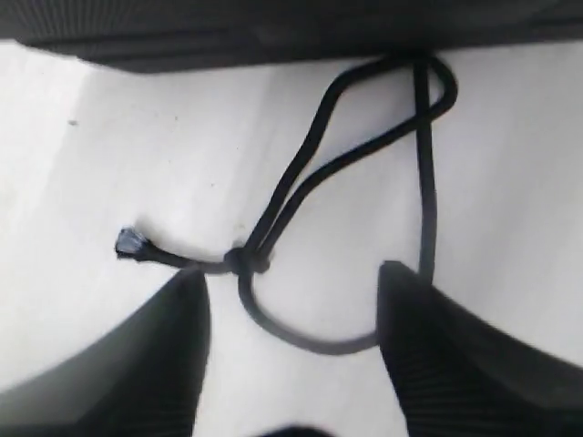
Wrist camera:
depth from camera for the knot at pixel (243, 262)
(Unit: centimeters) Don't use digits. -> twenty-six centimetres
Check whether the distance from the camera to the point at (56, 253) is below 10 centimetres. Return a boolean. -> false
Kindly provide the distance between the point at (124, 268) and the knot at pixel (243, 262). (Unit: centimeters) Don't use digits. -> seven centimetres
In this picture, how far from the camera is the point at (455, 106) in centimeters? Don't use digits. -> twenty-five centimetres
The point at (377, 91) is how far from the point at (523, 182) in centimeters? Don't use digits. -> nine centimetres
